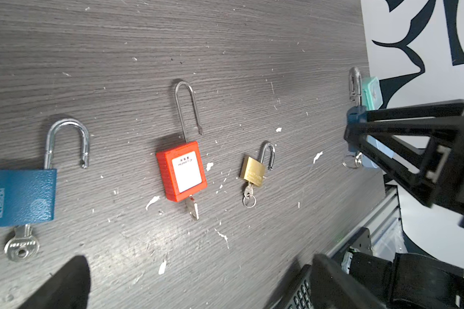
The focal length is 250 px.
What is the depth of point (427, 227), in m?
0.599
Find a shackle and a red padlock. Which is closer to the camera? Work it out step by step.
Shackle: pixel (63, 123), depth ≈ 19.1 cm
Red padlock: pixel (179, 161), depth ≈ 23.2 cm
Depths: 19.1 < 23.2
Answer: shackle
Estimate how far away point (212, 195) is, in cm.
28.1
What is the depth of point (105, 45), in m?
0.219
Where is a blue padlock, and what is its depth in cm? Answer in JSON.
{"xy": [21, 198], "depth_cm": 16.5}
